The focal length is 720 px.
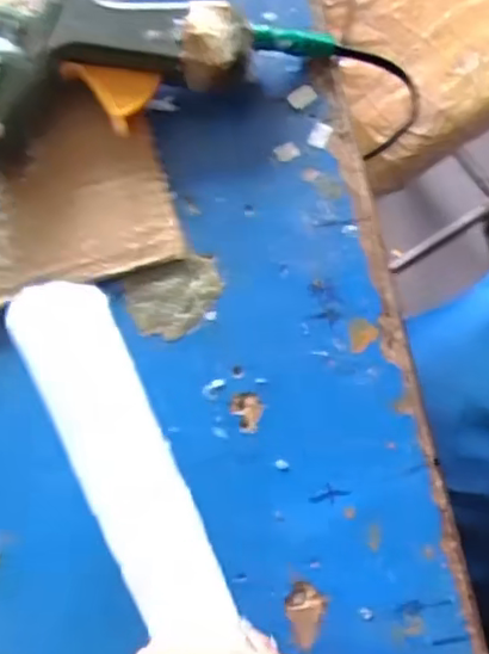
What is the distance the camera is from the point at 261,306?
0.31 m

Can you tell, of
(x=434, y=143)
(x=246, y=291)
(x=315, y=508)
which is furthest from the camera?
(x=434, y=143)

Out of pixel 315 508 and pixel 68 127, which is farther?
pixel 68 127

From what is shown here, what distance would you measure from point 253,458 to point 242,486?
0.039ft

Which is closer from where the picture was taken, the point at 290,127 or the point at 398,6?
the point at 290,127

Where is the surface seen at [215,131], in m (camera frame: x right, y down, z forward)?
(-0.013, -0.090, 0.343)

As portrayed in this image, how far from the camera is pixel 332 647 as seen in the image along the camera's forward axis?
0.888 feet

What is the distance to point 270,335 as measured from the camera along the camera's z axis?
309mm

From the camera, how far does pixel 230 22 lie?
32.9cm

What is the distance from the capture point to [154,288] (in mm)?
322

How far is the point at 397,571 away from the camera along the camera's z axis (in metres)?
0.28

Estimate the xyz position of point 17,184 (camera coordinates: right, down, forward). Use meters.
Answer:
(-0.101, -0.063, 0.339)

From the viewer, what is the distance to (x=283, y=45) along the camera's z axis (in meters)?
0.34

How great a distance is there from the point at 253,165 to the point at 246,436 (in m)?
0.12

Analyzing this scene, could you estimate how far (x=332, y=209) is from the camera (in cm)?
32.4

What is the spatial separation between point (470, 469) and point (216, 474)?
0.13 metres

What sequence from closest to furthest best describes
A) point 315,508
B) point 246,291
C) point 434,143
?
1. point 315,508
2. point 246,291
3. point 434,143

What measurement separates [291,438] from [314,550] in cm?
4.6

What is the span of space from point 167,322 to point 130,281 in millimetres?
26

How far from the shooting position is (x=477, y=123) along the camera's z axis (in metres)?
0.57

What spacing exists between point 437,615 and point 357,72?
17.65 inches

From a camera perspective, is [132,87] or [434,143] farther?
[434,143]

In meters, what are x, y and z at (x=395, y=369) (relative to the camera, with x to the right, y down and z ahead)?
(0.064, 0.018, 0.298)
